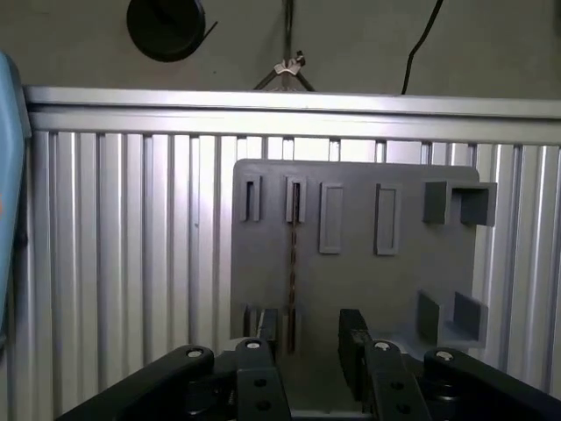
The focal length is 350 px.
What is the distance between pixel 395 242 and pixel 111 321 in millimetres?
252

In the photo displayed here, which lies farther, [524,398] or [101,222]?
[101,222]

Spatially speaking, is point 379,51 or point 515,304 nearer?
point 515,304

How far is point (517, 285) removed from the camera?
30.1 centimetres

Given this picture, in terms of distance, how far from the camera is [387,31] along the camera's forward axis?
1.049m

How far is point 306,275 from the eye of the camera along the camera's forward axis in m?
0.292

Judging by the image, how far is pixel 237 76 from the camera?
41.66 inches

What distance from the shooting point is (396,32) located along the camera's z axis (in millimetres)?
1049

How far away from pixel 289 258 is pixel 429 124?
0.166 metres

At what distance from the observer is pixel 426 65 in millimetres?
1059

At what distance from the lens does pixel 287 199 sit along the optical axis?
28.2 centimetres

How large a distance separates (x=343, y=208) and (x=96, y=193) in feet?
0.685

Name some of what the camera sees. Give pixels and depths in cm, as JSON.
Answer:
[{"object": "grey fixture plate", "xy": [350, 281], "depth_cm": 29.2}]

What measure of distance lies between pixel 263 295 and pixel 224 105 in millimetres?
162

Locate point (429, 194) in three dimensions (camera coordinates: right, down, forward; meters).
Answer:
(0.120, -0.016, 0.280)

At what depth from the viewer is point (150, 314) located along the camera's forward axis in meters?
0.300

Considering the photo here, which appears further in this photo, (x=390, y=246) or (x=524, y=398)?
(x=390, y=246)

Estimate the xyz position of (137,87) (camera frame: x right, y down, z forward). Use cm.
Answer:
(-44.7, -39.4, 106.8)
